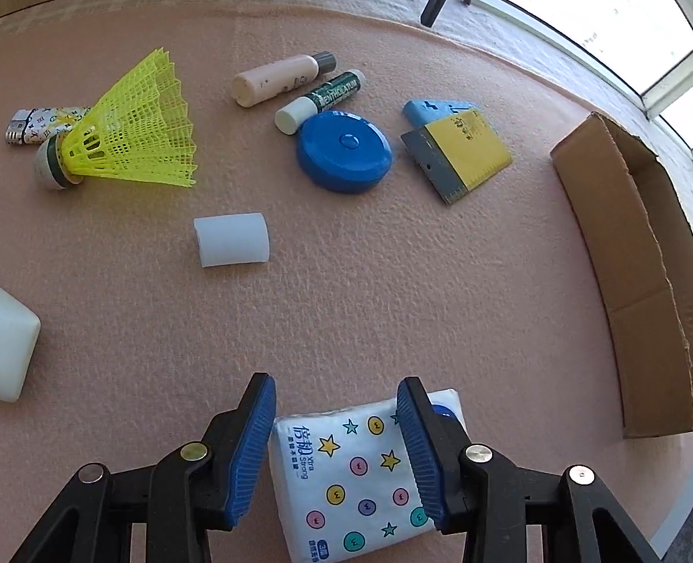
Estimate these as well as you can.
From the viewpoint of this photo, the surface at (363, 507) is 10.8 cm away.
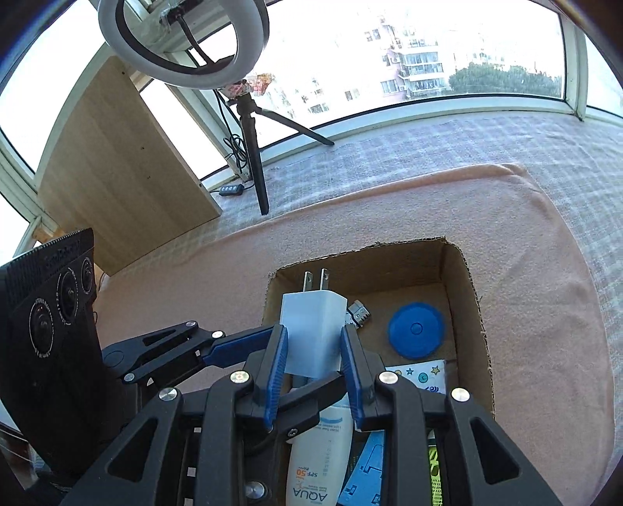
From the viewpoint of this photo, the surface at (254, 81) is 24.4 cm away.
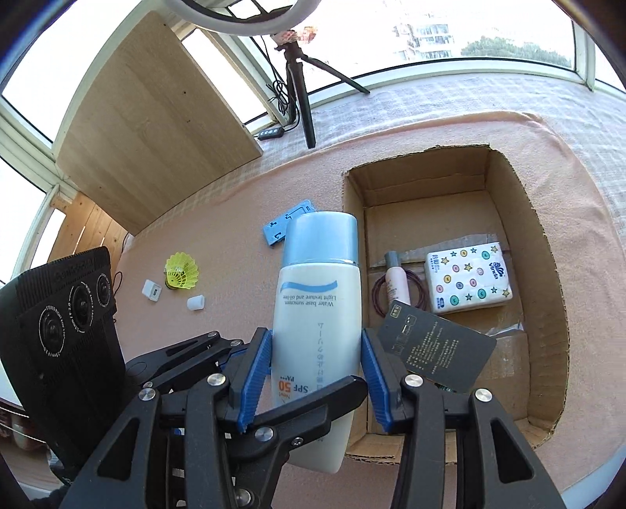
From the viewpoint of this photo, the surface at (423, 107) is 29.4 cm away.
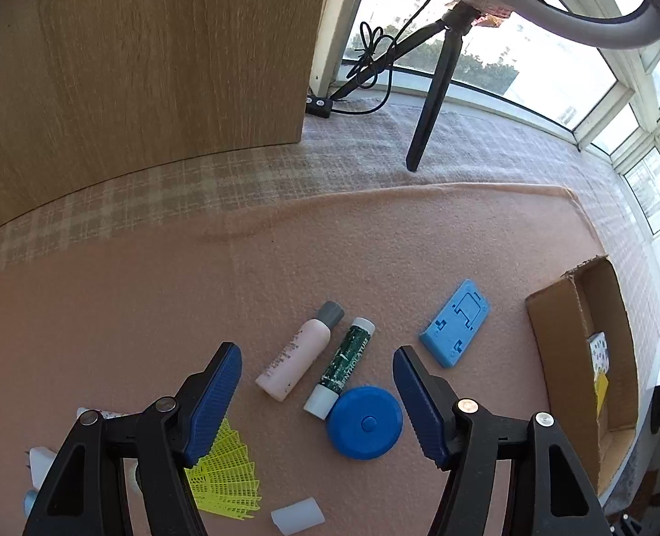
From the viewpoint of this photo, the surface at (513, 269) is 26.3 cm away.
